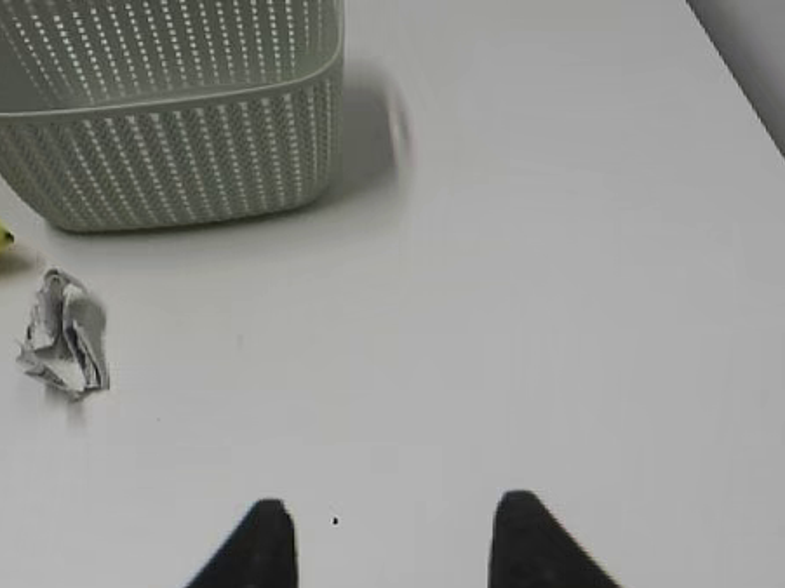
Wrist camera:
The estimated width of the waste paper @ (63, 333) is 1.6 inches.
The 3D distance between the waste paper @ (63, 333) and the basket @ (155, 105) comes to 4.8 inches.
